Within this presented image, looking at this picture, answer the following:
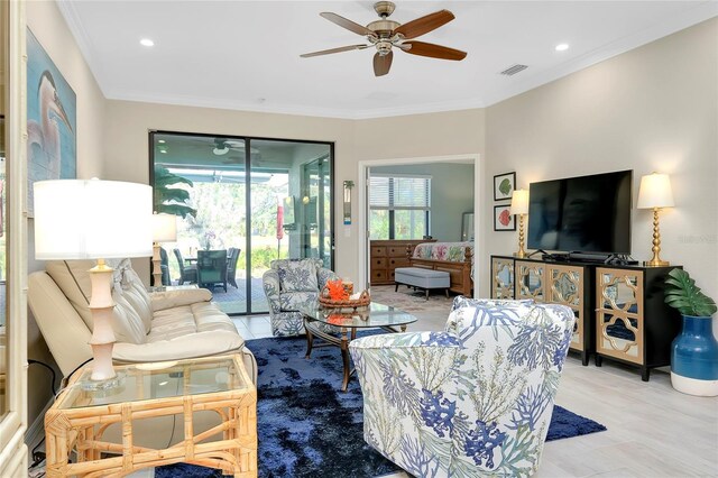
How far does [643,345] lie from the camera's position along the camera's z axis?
339 cm

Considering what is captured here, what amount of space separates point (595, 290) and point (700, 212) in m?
0.94

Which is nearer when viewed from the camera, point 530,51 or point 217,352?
point 217,352

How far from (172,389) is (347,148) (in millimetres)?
5158

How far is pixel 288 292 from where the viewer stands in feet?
16.2

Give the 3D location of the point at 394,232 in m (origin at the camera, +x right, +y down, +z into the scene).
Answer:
(0.80, -0.14, 10.22)

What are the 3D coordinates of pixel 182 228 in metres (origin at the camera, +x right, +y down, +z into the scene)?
(-2.29, -0.14, 5.86)

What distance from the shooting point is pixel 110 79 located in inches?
195

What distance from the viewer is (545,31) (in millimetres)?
3807

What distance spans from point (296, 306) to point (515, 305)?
3.23m

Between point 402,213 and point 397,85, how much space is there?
204 inches

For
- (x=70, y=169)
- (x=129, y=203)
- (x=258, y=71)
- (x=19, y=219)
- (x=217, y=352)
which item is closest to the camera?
(x=19, y=219)

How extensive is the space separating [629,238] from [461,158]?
2666 millimetres

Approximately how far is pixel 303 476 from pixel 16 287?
152 cm

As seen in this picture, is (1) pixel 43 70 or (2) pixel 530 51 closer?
(1) pixel 43 70

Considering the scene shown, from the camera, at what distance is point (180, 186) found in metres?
5.86

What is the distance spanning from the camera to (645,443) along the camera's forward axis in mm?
2418

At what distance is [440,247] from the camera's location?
820cm

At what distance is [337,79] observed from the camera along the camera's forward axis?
500 cm

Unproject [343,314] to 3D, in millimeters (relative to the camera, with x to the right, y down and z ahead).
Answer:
(-119, 594, 3545)

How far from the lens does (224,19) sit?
3.54 metres

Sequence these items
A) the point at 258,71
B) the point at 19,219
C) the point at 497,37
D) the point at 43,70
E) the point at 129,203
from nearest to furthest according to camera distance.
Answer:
the point at 19,219
the point at 129,203
the point at 43,70
the point at 497,37
the point at 258,71
